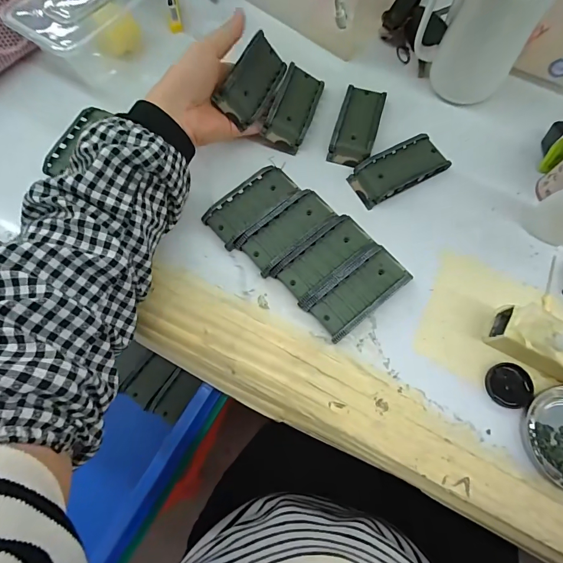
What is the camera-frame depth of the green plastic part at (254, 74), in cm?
34.7
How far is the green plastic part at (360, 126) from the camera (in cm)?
37.1
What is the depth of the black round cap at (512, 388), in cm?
28.8
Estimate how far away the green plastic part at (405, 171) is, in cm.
35.2
